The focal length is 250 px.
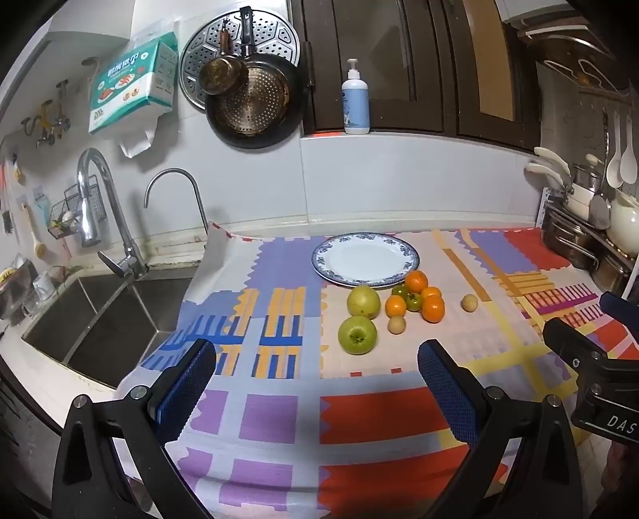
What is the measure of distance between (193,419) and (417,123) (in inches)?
29.07

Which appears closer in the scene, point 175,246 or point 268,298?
point 268,298

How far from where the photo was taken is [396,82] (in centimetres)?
46.1

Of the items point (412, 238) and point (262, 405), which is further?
point (412, 238)

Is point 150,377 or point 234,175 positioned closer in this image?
point 150,377

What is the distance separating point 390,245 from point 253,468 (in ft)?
1.612

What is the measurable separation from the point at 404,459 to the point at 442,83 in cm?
75.6

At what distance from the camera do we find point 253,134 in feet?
1.462

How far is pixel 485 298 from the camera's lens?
36.1 centimetres

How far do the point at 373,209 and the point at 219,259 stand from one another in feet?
1.253

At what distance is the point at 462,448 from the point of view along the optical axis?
0.170m

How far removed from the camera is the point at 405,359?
0.288 metres

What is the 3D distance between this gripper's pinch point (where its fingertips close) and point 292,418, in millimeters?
166

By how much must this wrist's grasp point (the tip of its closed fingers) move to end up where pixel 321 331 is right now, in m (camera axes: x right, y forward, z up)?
(0.008, 0.215, -0.052)

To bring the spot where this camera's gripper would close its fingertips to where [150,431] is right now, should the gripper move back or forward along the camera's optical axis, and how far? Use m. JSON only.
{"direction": "back", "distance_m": 0.086}

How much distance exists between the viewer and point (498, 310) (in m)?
0.332

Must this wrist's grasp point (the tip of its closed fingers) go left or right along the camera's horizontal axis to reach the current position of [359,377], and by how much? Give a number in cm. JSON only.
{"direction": "right", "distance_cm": 5.2}

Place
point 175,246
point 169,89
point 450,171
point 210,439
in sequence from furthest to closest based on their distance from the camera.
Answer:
point 175,246 > point 450,171 > point 169,89 > point 210,439

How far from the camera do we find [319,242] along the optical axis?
57.4cm

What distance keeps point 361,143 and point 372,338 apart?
0.418 metres

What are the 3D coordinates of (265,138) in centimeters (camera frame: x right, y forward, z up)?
(-10.9, 46.0, 28.3)

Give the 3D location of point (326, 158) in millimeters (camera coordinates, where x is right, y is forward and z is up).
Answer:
(23, 509, 252)

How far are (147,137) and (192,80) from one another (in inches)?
6.73

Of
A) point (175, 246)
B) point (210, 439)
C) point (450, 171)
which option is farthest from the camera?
point (175, 246)

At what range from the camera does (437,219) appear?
56.1cm

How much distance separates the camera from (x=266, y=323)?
0.369 m

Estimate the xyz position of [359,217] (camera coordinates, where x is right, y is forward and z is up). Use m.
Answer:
(0.104, 0.582, 0.130)
